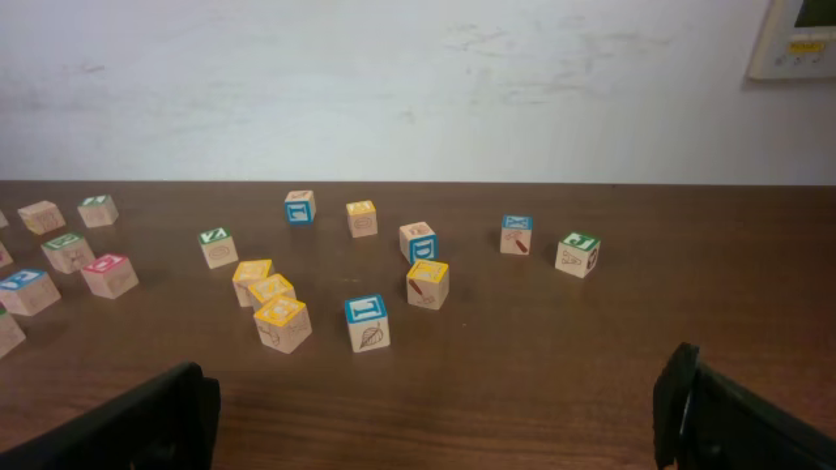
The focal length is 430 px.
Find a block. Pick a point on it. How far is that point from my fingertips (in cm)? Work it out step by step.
Where the fingertips would meet: pixel (413, 389), depth: about 9.5 cm
Block: pixel (367, 317), depth: about 32.6 cm
Forward = object depth - fingertip depth = 32.6 - 9.5 = 23.1 cm
Right of the fingertips: about -3.6 cm
Down from the fingertips: about 3.0 cm
Total distance = sqrt(forward^2 + right^2 + down^2) = sqrt(23.1^2 + (-3.6)^2 + 3.0^2) = 23.6 cm
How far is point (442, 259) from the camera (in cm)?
45.4
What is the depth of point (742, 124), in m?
0.56
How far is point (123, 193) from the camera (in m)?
0.64
